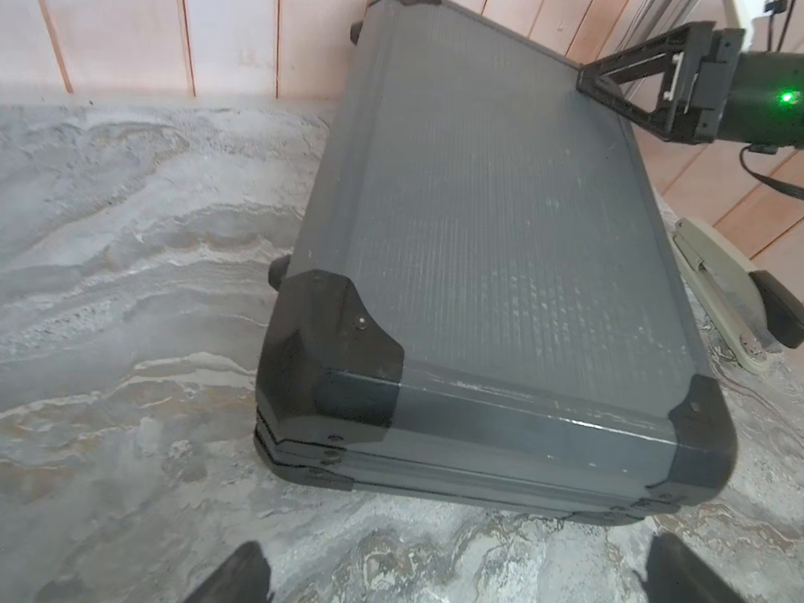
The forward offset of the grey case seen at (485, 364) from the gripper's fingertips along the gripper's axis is 7.9 centimeters.
